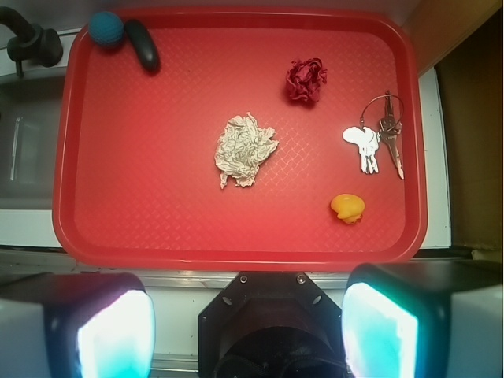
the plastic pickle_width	2.4 cm
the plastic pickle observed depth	29.3 cm
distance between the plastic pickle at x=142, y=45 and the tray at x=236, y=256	26.5 cm
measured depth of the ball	28.6 cm
